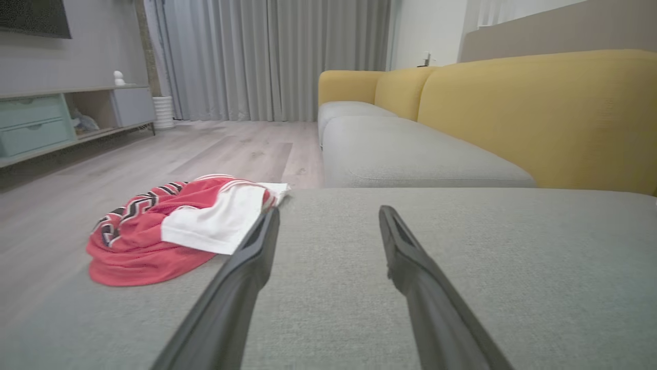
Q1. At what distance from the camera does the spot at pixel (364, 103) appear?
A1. 253.3 cm

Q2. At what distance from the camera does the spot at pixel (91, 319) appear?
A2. 21.2 cm

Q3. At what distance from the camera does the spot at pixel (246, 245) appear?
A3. 8.3 cm

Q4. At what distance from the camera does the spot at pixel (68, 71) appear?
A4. 193.9 cm

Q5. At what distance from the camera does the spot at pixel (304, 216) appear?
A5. 36.2 cm

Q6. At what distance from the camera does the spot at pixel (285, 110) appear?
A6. 367.5 cm

